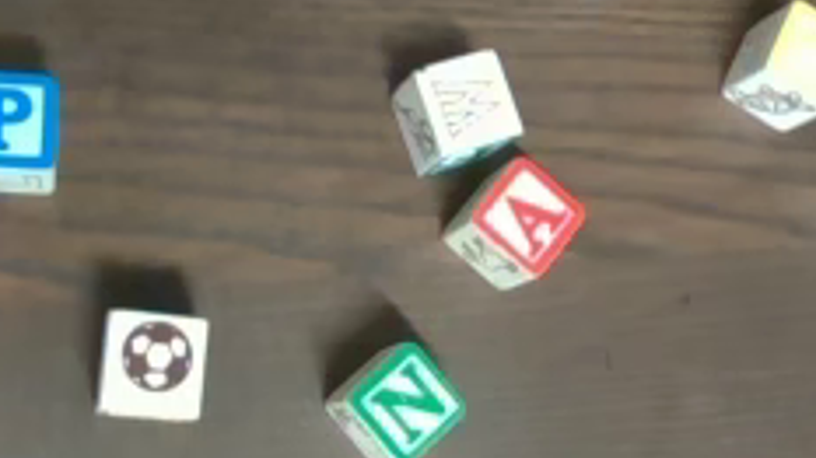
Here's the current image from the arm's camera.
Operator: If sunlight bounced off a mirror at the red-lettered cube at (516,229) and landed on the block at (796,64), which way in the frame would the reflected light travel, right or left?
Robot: right
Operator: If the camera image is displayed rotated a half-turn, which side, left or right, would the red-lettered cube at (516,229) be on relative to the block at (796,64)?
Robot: right
